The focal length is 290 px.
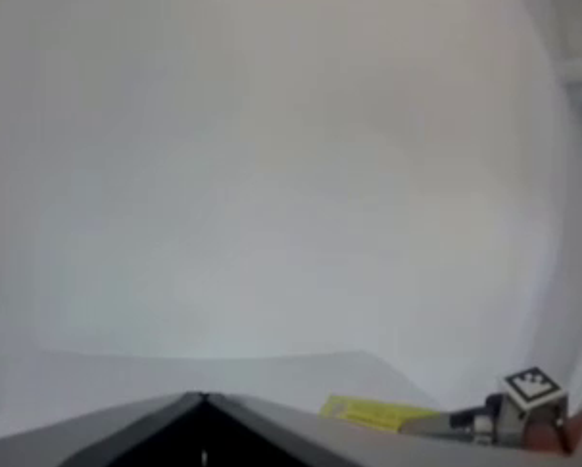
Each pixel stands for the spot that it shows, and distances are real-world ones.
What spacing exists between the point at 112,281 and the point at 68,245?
0.337 feet

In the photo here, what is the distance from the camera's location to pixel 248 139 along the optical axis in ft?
1.697

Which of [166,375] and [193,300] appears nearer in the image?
[166,375]

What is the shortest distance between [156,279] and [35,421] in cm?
31.1

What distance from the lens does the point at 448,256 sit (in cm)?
82.1

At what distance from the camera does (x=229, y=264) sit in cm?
53.4

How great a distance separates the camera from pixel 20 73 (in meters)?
0.313

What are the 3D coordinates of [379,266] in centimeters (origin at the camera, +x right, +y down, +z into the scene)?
(20.9, 7.4, 70.4)

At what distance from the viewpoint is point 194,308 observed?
1.689 feet

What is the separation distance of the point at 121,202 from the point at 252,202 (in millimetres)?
235

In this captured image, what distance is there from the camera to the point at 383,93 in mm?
643

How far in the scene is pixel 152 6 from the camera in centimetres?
40.4

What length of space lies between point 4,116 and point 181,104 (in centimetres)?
30.7

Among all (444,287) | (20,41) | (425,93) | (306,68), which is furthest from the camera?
(444,287)

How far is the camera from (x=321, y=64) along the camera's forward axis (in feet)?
1.858

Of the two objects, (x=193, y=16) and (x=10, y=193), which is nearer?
(x=10, y=193)

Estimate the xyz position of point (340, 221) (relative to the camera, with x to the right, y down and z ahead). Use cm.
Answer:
(10.5, -2.4, 63.4)

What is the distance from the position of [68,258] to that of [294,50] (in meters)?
0.575

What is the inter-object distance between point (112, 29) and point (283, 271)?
0.549 meters

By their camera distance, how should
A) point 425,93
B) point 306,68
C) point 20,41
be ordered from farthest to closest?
point 425,93
point 306,68
point 20,41

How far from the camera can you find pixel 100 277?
1.393 feet

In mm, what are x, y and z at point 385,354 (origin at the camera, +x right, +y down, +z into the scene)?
(267, 318, 773)

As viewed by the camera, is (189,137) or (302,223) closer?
(189,137)
